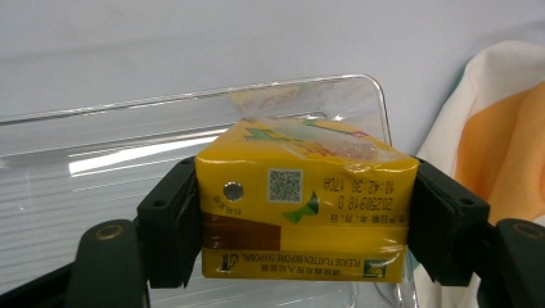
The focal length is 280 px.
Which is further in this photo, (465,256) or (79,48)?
(79,48)

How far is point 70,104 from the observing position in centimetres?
18.5

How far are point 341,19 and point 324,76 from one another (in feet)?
0.15

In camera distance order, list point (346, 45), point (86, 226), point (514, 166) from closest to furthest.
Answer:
1. point (514, 166)
2. point (86, 226)
3. point (346, 45)

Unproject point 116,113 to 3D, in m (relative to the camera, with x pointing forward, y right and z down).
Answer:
(0.188, -0.106, -0.028)

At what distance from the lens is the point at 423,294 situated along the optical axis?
0.20 m

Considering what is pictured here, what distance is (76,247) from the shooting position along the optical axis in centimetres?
18.3

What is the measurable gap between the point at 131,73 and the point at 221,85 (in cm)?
6.1

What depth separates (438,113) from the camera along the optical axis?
0.21 metres

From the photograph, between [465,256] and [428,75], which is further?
[428,75]

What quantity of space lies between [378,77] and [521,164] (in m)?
0.10

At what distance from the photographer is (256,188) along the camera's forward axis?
0.07m

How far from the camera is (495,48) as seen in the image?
209mm

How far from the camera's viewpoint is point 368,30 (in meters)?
0.21

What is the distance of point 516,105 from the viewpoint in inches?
7.53

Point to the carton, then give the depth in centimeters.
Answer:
[306,198], 7.4 centimeters

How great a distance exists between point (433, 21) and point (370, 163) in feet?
0.68

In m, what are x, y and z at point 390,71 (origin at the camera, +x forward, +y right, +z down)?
(0.213, 0.090, -0.064)
